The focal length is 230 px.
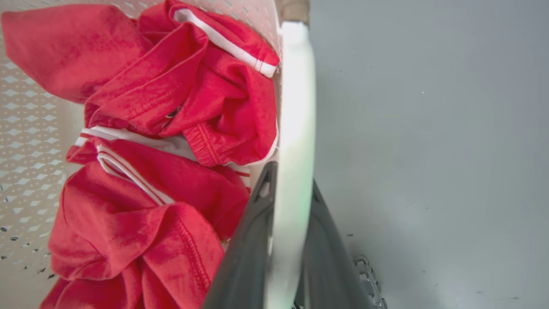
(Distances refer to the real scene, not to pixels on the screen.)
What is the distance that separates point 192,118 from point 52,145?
17.4cm

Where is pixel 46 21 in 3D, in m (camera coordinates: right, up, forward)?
(-0.142, 0.083, 0.140)

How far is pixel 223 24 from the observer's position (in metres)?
0.17

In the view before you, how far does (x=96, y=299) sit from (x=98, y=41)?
162mm

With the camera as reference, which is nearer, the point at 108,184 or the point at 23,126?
the point at 108,184

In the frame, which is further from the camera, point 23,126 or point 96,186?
point 23,126

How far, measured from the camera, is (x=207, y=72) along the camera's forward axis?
17.4 centimetres

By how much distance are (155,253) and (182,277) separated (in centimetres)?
2.2

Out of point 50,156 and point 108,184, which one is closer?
point 108,184

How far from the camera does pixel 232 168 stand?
202mm

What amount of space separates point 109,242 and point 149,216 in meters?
0.03

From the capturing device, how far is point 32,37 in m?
0.14

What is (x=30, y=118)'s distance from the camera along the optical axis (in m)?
0.22

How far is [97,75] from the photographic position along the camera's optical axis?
0.16 metres

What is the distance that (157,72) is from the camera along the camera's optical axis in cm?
15.9

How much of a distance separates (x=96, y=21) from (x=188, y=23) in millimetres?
56

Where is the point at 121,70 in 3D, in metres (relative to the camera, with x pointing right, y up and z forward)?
(-0.105, 0.058, 0.159)

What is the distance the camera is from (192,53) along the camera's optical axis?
0.558 feet

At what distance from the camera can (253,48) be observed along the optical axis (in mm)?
171

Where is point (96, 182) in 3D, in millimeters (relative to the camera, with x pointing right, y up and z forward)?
(-120, -19, 157)

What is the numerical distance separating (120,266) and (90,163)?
0.08 m
